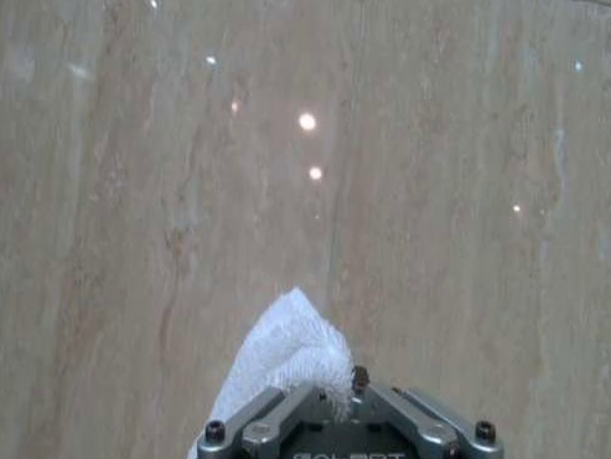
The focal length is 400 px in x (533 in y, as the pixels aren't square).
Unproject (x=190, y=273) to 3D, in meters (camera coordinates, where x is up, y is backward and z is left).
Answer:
(-0.019, -0.230, 0.066)

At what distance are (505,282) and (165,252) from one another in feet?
0.636

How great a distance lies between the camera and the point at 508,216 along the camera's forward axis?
228 mm

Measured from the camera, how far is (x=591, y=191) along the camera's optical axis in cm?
22.9

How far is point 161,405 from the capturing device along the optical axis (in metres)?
0.221

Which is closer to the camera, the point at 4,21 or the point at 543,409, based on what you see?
the point at 543,409

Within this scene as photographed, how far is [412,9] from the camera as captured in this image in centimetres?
24.7

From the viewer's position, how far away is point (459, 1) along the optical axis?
0.810 ft

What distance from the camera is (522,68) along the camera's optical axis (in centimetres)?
24.0

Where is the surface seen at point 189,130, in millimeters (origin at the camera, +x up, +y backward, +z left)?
(44, -242, 69)

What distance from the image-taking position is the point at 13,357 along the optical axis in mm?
228

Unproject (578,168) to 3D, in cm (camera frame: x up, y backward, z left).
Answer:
(2.7, -23.1, -16.0)

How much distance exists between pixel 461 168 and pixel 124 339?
0.207 metres

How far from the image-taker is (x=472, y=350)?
21.9cm

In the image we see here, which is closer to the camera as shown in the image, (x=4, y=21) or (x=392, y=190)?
(x=392, y=190)

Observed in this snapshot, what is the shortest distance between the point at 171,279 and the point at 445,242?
0.157m

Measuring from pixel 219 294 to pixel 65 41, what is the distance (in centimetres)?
15.4

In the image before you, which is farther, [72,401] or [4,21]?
[4,21]

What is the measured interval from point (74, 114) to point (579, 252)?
0.993 ft

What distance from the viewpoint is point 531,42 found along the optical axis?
242 mm
